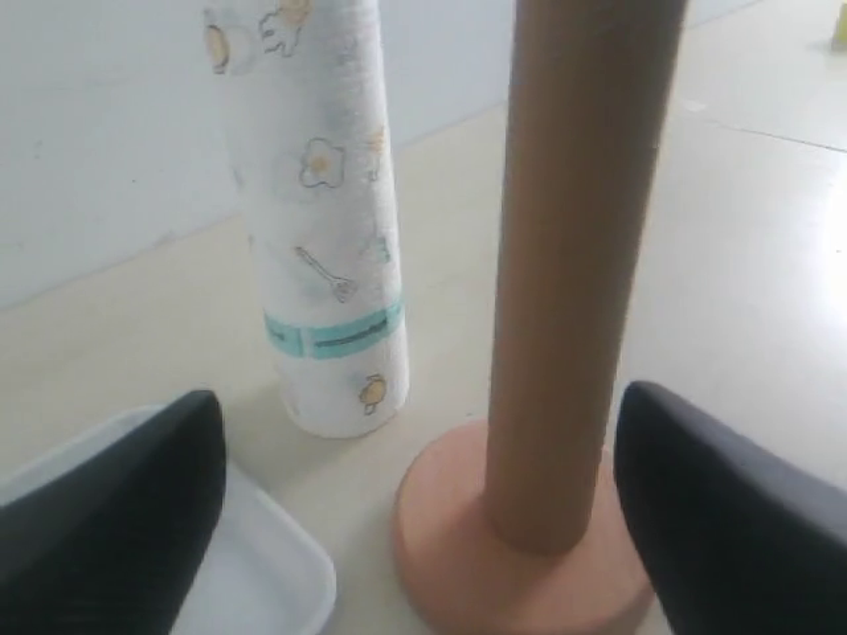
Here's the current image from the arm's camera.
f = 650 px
| sideways and up-down end effector shift to the white tray at (265,582) | 75 mm left; 168 mm down |
| gripper centering move for the wooden holder at (503,568) | 35 mm right; 147 mm down |
| the brown empty cardboard tube at (576,263) approach depth from the gripper tips | 105 mm |
| required vertical gripper shift to the brown empty cardboard tube at (576,263), wrist frame | 3 mm up |
| forward gap from fingertips along the tool axis to the white tray at (265,582) | 141 mm |
| finger-to-white paper towel roll at (332,226) gap | 213 mm |
| the brown empty cardboard tube at (576,263) L/R of the jaws | Right |
